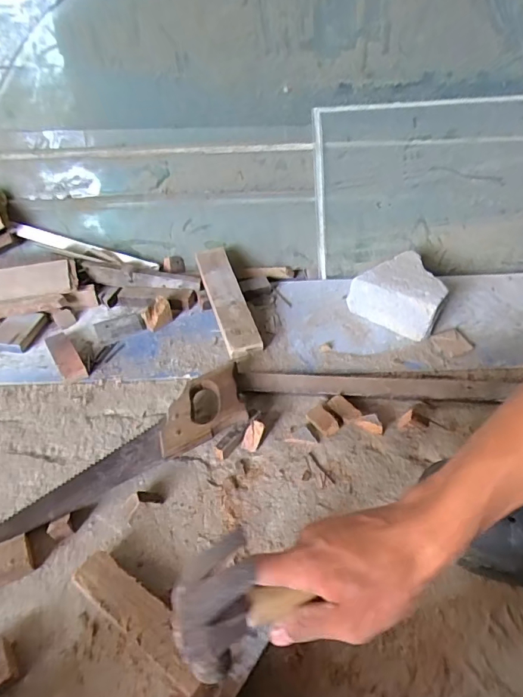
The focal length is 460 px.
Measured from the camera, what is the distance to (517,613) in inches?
17.19

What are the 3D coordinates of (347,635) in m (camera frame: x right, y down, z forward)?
(0.053, 0.178, 0.286)

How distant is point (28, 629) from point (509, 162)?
38.24 inches

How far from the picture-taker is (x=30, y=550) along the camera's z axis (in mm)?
479

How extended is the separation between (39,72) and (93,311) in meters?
0.403

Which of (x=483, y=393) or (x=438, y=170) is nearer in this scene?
(x=483, y=393)

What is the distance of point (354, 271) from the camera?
2.704ft

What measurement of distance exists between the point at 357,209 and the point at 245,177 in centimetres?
20.8

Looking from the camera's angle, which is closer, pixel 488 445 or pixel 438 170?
pixel 488 445

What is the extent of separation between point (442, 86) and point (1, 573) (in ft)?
3.147

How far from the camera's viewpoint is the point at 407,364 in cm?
67.4

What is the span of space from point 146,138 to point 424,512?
75.2cm

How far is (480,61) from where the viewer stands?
2.606 ft

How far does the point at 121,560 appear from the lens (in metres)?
0.482

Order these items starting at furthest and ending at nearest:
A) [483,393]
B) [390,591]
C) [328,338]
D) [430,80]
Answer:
[430,80], [328,338], [483,393], [390,591]

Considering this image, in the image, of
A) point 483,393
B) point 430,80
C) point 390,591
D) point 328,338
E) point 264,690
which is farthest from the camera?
point 430,80

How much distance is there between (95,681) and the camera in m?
0.405

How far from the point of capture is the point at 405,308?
67.2 cm

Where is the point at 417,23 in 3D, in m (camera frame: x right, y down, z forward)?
(0.263, -0.548, 0.776)

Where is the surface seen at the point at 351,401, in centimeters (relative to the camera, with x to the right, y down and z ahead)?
(12.2, 7.3, 62.6)

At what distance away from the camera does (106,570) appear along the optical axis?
453mm

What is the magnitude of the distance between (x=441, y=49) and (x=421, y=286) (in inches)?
17.21
